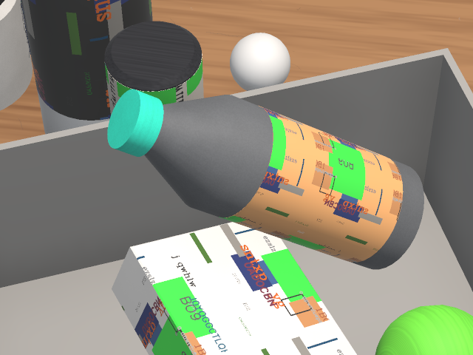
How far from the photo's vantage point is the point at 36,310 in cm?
77.5

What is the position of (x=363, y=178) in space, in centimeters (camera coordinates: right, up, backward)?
(6.5, -0.1, -68.1)

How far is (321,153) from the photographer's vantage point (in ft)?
2.196

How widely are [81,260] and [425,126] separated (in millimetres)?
216

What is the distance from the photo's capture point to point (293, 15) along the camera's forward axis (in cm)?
93.6

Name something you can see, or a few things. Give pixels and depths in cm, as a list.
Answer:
- bottle [275,174]: 65.1 cm

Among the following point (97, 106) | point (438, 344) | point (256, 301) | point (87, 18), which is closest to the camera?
point (438, 344)

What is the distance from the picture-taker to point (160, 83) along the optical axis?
71.2 cm

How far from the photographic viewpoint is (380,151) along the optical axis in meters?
0.789

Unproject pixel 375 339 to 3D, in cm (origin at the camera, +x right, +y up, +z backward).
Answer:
(7.9, -9.2, -76.0)

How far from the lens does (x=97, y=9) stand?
75.2 cm

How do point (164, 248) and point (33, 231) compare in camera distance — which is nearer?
point (164, 248)

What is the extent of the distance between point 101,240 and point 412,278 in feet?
0.602

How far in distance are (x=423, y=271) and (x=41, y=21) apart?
0.872 ft

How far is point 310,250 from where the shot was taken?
80.1cm

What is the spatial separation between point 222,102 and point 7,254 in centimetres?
18.4

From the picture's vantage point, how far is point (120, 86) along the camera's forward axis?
71.7cm

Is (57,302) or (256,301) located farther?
(57,302)
